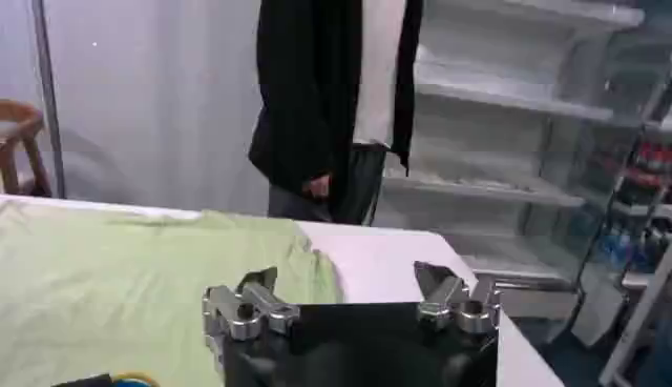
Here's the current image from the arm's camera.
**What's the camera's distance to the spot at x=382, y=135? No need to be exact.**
It's about 98 centimeters away.

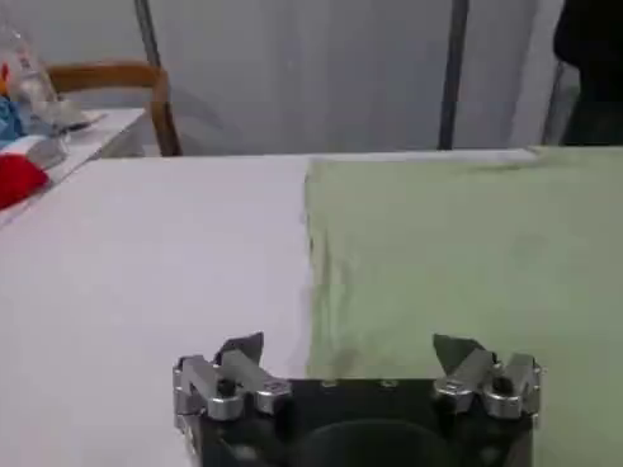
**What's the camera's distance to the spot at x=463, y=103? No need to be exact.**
It's about 180 centimeters away.

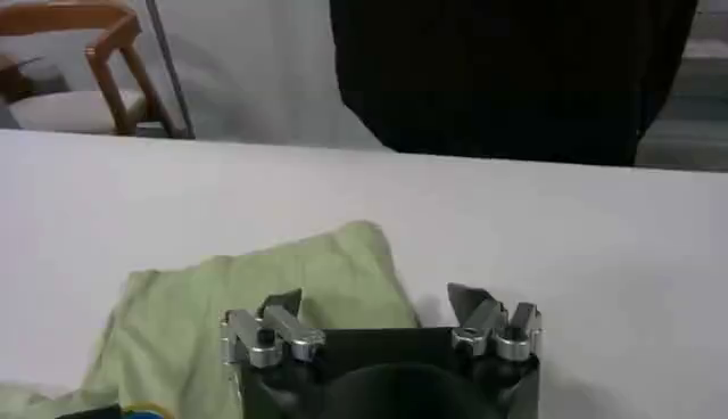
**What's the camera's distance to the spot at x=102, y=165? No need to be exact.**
It's about 37 centimeters away.

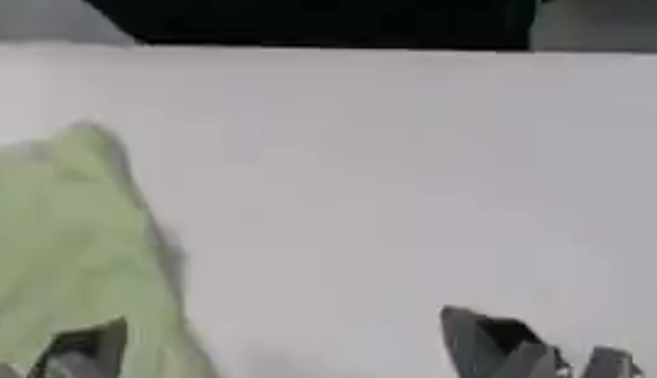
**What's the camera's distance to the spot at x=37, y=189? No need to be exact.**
It's about 36 centimeters away.

